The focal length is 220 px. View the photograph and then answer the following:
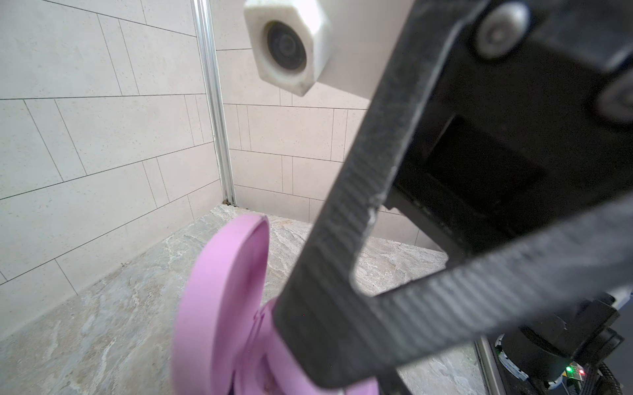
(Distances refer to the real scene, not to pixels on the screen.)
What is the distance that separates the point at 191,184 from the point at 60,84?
1.087 ft

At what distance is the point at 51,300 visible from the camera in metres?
0.425

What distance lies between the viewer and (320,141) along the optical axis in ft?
2.083

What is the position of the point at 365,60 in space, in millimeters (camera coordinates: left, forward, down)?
(-26, 95, -60)

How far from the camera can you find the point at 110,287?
45.7 cm

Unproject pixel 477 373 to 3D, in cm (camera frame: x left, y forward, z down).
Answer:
(-25.5, 32.6, 22.5)

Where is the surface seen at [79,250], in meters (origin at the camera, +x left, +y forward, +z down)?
(0.464, 0.452, 0.078)

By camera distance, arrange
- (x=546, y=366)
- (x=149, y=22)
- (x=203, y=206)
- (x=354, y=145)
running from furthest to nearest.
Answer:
(x=203, y=206) > (x=149, y=22) > (x=546, y=366) > (x=354, y=145)

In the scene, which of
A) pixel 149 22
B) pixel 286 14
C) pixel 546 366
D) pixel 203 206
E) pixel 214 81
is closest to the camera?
pixel 286 14

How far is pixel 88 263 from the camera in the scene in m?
0.472

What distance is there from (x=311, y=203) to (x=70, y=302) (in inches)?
23.30

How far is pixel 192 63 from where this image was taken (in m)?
0.610

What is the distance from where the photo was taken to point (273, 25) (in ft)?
0.294

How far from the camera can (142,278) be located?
18.86 inches

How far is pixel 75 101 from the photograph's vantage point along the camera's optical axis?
41.0 cm

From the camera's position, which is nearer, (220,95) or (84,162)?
(84,162)

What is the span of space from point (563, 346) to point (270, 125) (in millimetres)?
703

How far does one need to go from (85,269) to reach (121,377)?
277mm

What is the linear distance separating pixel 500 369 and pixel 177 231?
2.421 feet

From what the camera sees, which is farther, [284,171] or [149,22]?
[284,171]

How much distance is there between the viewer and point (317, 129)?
0.624 meters

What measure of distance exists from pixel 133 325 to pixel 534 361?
0.611 meters

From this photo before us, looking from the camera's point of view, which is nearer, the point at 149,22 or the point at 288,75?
the point at 288,75
